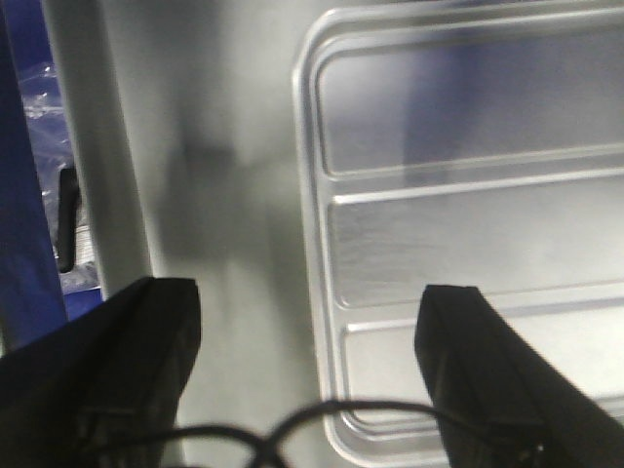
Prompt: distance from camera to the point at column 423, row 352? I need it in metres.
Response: approximately 0.111 metres

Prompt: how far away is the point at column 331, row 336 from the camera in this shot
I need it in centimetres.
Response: approximately 15.9 centimetres

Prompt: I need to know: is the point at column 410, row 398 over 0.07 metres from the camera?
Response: yes

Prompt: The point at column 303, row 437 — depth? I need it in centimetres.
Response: approximately 17.0 centimetres

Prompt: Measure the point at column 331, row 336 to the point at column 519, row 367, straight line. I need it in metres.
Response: approximately 0.081 metres

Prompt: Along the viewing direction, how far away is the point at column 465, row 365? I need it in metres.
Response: approximately 0.085 metres

